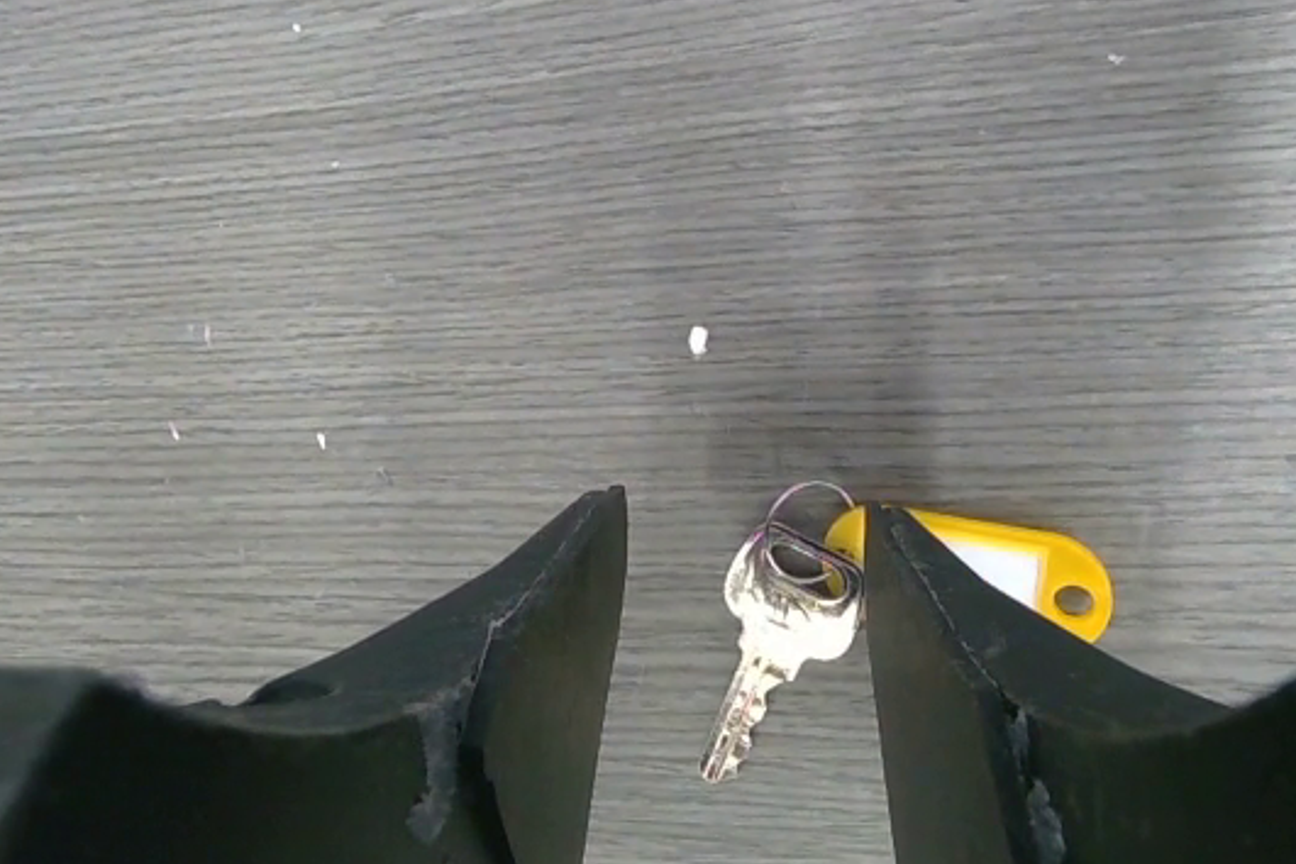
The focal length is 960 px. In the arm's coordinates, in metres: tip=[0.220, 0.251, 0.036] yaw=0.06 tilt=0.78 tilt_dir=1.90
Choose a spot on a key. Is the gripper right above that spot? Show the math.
Key: at (777, 648)
Going straight down, the gripper lands at: (774, 499)
Offset right in the image ≈ 0.001 m
Offset up in the image ≈ -0.027 m
Image right, in the arm's axes = (cos(yaw), sin(yaw)) = (cos(0.06), sin(0.06)) = (0.998, 0.060)
Image up, in the arm's axes = (-sin(yaw), cos(yaw)) = (-0.060, 0.998)
Move = offset right × image right + offset up × image up = 0.001 × (0.998, 0.060) + (-0.027) × (-0.060, 0.998) = (0.003, -0.027) m
Goal = tip + move = (0.220, 0.251) + (0.003, -0.027) = (0.223, 0.224) m
Distance to move = √(0.003² + (-0.027)²) = 0.027 m
Lined up (within 0.02 m)? 0.027 ≥ 0.02, so no
